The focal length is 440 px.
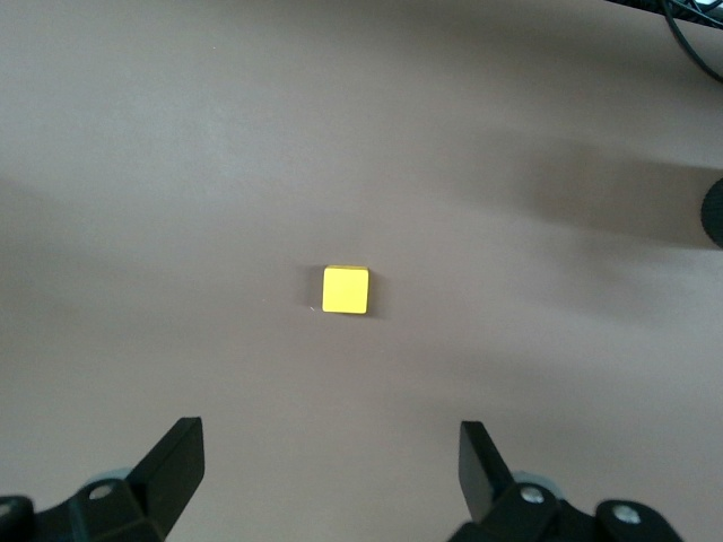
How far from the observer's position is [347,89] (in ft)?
1.699

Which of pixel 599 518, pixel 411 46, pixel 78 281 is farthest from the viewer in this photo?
pixel 78 281

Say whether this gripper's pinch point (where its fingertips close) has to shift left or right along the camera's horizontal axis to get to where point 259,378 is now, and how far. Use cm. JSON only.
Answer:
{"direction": "left", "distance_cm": 12.2}

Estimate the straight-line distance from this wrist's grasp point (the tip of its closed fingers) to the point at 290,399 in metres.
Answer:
0.410

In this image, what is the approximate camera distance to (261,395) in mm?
553

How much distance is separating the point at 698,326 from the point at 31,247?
83.5 centimetres

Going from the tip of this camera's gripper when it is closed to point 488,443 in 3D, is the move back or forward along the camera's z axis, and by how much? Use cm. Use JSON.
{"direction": "back", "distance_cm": 3.3}

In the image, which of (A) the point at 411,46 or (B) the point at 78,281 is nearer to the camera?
(A) the point at 411,46

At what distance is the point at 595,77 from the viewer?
1.672 feet

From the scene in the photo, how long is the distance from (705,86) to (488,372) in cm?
42.2

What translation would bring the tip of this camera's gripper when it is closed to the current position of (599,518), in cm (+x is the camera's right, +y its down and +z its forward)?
(6.3, -0.5, -6.7)

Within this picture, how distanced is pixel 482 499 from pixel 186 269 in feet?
1.630

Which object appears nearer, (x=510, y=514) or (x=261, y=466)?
(x=510, y=514)

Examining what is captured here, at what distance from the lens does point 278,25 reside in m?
0.513

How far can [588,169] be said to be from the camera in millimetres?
519

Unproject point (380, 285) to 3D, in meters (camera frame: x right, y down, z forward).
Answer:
(0.019, 0.015, 0.537)

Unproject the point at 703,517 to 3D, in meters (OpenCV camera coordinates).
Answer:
(0.429, 0.311, 0.551)

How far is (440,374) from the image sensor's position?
54.5 centimetres

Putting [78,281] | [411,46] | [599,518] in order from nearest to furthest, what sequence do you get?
[599,518]
[411,46]
[78,281]

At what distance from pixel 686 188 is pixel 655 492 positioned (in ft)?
1.257

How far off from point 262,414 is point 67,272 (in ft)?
1.000

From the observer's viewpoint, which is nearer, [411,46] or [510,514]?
[510,514]

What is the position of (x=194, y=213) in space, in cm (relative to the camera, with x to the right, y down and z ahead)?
(-20.8, -7.2, 53.5)

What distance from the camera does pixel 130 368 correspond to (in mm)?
555

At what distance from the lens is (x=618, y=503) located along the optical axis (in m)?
0.100

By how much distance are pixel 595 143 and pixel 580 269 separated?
0.493 ft

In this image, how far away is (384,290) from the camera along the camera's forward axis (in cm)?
53.8
